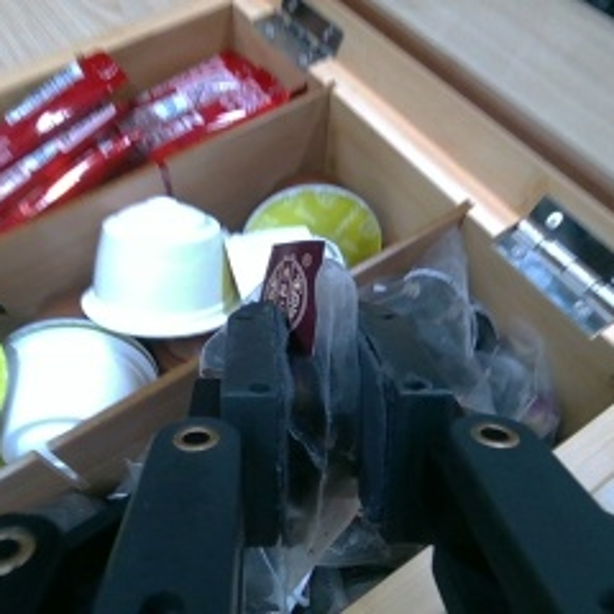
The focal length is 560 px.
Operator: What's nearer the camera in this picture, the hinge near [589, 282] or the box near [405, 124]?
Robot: the hinge
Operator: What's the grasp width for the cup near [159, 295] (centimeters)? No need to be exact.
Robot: 4 centimeters
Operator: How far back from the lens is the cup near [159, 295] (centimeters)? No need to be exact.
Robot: 17 centimeters
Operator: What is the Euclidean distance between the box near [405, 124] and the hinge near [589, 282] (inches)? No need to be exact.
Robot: 3 inches
